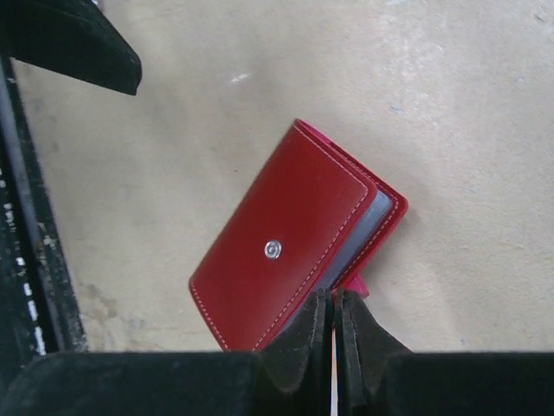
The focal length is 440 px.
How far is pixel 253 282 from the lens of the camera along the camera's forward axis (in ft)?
0.666

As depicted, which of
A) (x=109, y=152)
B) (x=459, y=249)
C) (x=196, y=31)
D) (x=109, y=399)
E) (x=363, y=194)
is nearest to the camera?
(x=109, y=399)

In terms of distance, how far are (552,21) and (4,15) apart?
23.0cm

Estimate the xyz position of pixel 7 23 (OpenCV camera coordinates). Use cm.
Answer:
(-10.5, -7.2, 18.6)

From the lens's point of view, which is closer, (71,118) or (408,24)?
(408,24)

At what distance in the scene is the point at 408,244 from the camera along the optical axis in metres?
0.208

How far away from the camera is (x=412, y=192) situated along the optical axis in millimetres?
208

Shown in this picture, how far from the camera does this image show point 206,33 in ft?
0.876

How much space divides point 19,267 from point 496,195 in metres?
0.314

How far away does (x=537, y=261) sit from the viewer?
7.14 inches

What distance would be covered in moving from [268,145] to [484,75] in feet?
0.386

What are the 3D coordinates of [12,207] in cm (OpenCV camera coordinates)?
(-18.5, 0.0, 33.6)

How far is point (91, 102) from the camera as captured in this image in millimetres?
307

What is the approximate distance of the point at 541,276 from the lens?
18.1 cm

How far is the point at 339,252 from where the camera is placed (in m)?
0.180

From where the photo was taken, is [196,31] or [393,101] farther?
[196,31]

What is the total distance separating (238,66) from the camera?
0.840 ft

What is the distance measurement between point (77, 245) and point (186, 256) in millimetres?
87

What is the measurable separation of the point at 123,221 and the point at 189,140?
0.226ft

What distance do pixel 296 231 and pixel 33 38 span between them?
13.0 centimetres

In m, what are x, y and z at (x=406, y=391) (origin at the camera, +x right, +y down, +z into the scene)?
(0.010, 0.013, 0.031)

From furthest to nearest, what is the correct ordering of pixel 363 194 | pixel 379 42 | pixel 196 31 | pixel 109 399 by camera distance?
pixel 196 31 > pixel 379 42 > pixel 363 194 > pixel 109 399

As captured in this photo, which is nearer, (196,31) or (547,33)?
(547,33)
